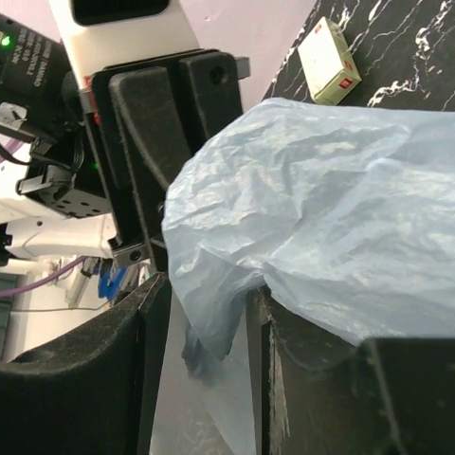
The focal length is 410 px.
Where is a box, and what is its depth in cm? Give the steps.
Position in the image: (328, 63)
Endpoints: (303, 71), (349, 52)
Size in the image = √((349 - 303)² + (71 - 52)²) = 50 px
Real size ≈ 6.2 cm
Depth = focal length · real size / size in the image = 410 · 6.2 / 50 = 50.8 cm
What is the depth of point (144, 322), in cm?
10.6
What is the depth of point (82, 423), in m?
0.062
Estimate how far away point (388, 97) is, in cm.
44.8
